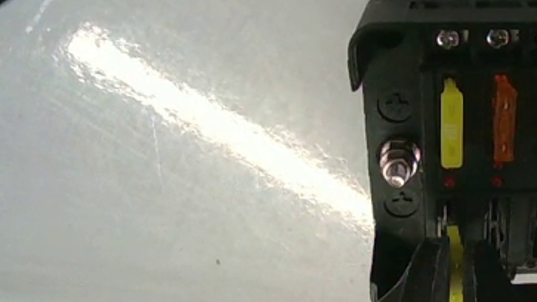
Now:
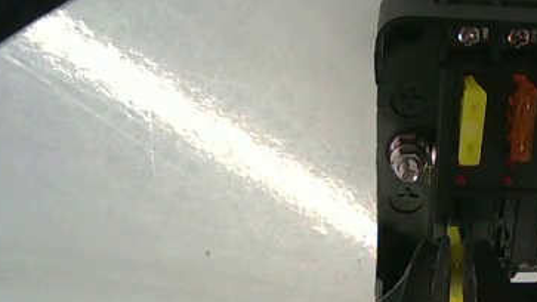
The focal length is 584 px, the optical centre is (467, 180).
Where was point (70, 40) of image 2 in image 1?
[74, 63]
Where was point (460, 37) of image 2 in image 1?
[439, 41]
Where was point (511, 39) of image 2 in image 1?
[490, 40]
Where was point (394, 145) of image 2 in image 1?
[384, 151]
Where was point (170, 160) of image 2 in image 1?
[176, 173]
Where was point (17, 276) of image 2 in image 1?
[44, 287]
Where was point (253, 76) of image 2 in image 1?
[248, 89]
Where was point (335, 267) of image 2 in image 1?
[340, 272]
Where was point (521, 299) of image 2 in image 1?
on the gripper
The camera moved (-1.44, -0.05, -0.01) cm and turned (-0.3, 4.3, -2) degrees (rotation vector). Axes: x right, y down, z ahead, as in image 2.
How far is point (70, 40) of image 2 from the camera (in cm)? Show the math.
Match in image 1: (74, 63)
Lens distortion: too large to triangulate
Depth ~ 14.8 cm
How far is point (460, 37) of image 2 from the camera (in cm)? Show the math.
Match in image 1: (439, 41)
Lens distortion: small
With the camera's turn undone = (439, 41) rotated by (0.3, -4.3, 2) degrees = (400, 35)
Parallax in x = 400 - 460 = -60 px
Pixels from centre = 400 - 467 = -67 px
Depth = (focal length * move right - pixels from centre * move ahead) / parallax = (584 * (-1.44) - (-67) * (-0.01)) / (-60) = (-840.96 - 0.67) / (-60) = -841.63 / (-60) = 14.0 cm
